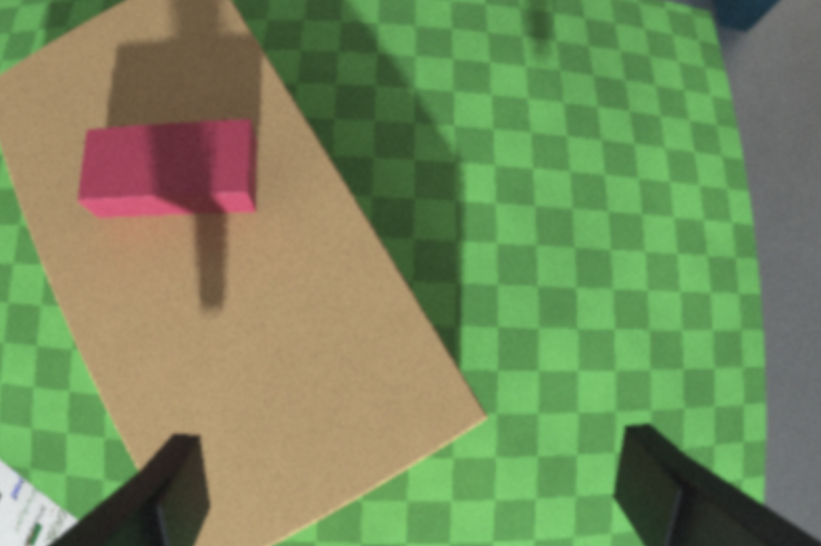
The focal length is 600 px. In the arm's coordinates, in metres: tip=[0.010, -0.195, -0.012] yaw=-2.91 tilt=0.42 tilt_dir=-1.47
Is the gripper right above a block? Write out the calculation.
Block: pixel (169, 169)
Spot straight below the gripper: (403, 461)
Gap right in the picture ≈ -0.071 m
Gap up in the picture ≈ 0.088 m
Picture right, in the arm's axes = (cos(yaw), sin(yaw)) = (cos(-2.91), sin(-2.91)) = (-0.973, -0.230)
Picture up, in the arm's axes = (-sin(yaw), cos(yaw)) = (0.230, -0.973)
Move = gap right · picture right + gap up · picture up = -0.071 · (-0.973, -0.230) + 0.088 · (0.230, -0.973) = (0.089, -0.069) m
New position = tip + move = (0.010, -0.195) + (0.089, -0.069) = (0.099, -0.264) m
Distance to move = √(0.089² + (-0.069)²) = 0.113 m
Lined up (within 0.02 m)? 0.113 ≥ 0.02, so no
